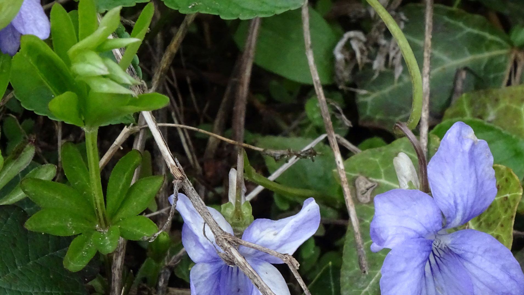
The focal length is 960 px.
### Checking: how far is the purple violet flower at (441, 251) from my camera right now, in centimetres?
10.1cm.

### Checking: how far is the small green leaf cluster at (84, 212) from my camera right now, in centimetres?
10.2cm.

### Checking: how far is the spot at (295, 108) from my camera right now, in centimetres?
14.1cm.

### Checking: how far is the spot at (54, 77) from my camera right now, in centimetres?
9.4cm.

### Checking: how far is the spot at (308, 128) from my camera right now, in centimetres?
13.7cm.

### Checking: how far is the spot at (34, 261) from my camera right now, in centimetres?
10.4cm.

